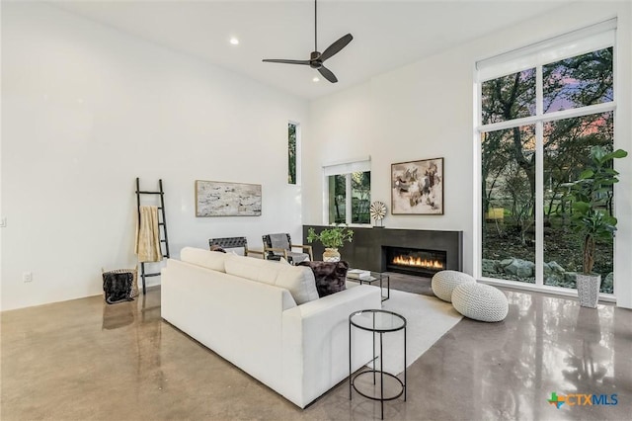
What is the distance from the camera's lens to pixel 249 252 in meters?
5.84

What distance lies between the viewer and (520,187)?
4.85 m

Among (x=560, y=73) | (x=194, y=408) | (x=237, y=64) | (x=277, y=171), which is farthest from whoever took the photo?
(x=277, y=171)

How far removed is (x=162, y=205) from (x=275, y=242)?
2211 mm

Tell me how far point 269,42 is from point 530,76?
4290 mm

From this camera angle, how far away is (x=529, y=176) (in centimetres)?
477

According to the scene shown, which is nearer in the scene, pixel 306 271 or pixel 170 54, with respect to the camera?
pixel 306 271

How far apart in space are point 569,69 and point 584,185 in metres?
1.83

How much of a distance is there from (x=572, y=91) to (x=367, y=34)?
10.4 feet

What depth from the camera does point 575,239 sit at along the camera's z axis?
436 centimetres

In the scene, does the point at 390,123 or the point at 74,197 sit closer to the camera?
the point at 74,197

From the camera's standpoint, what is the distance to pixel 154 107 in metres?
5.09

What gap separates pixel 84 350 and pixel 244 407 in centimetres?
186

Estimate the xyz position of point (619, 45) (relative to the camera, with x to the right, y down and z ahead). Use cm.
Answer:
(397, -215, 389)

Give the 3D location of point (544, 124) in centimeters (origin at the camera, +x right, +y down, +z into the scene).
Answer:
(356, -134, 464)

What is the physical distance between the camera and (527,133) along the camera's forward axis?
481 centimetres

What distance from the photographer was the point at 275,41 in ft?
16.4

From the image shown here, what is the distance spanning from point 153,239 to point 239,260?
9.69 feet

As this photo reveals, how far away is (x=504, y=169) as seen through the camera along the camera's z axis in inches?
198

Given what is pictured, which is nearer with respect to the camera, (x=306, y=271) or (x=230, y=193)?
(x=306, y=271)

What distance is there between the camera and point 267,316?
2086 millimetres

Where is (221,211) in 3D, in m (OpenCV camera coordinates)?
(-1.88, 0.03, 5.95)

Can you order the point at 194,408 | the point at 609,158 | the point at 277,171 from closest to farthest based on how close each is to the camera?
1. the point at 194,408
2. the point at 609,158
3. the point at 277,171
